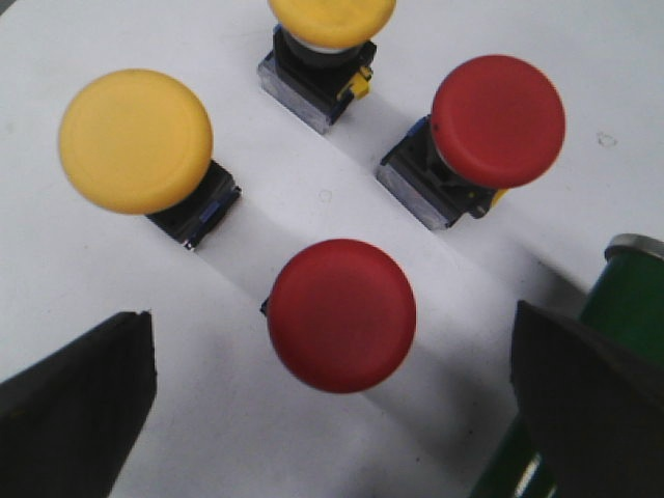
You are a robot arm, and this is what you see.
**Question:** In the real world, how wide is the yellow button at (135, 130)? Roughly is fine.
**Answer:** 37 mm

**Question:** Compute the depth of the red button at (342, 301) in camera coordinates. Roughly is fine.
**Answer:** 128 mm

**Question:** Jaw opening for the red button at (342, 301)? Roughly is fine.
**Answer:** 38 mm

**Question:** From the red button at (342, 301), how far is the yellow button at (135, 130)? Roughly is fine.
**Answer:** 68 mm

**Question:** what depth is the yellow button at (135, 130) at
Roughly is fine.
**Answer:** 130 mm

